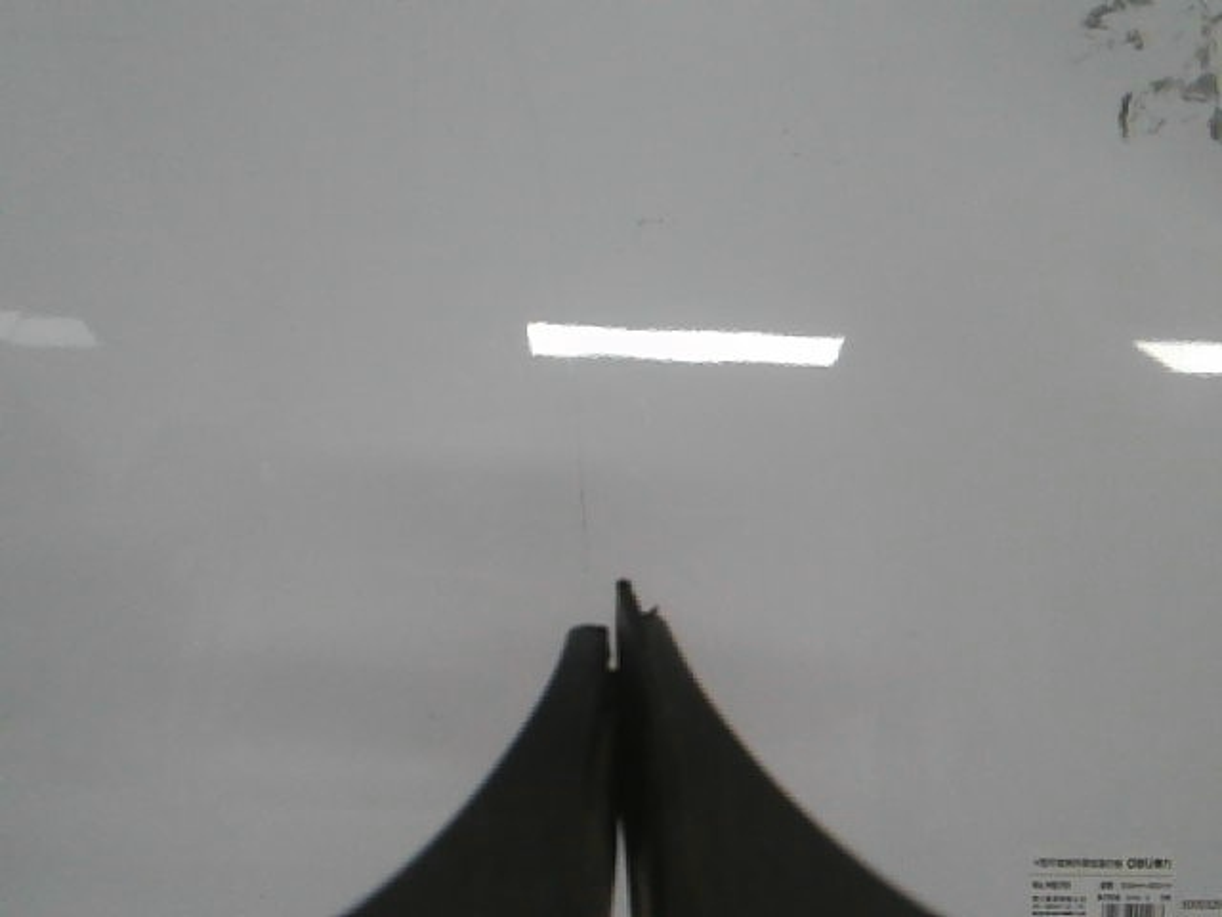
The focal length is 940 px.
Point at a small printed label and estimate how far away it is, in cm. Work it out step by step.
Location: (1125, 889)
Edge pixels: (1030, 886), (1173, 886)
Span in the image = 1173 - 1030 = 143 px
Physical span ≈ 5.1 cm
Depth = focal length · physical span / span in the image = 940 · 5.1 / 143 = 33.5 cm
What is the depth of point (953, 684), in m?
0.315
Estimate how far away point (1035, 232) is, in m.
0.309
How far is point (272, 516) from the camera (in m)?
0.309
